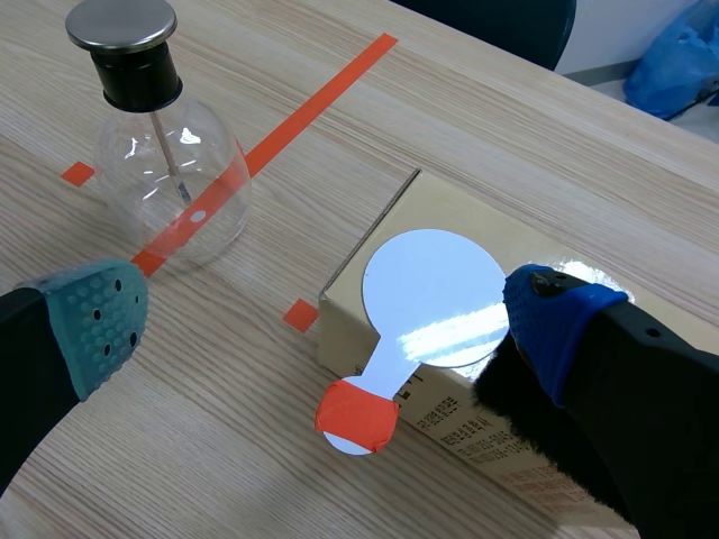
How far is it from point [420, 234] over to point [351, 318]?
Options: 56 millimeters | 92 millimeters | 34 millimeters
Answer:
56 millimeters
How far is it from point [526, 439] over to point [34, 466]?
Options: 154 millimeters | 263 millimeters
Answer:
263 millimeters
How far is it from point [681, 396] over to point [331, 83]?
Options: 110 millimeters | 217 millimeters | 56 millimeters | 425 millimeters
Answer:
425 millimeters
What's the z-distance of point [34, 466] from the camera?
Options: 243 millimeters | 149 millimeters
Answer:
243 millimeters
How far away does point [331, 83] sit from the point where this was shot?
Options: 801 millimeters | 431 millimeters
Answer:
431 millimeters
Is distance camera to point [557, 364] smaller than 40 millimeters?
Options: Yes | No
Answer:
No
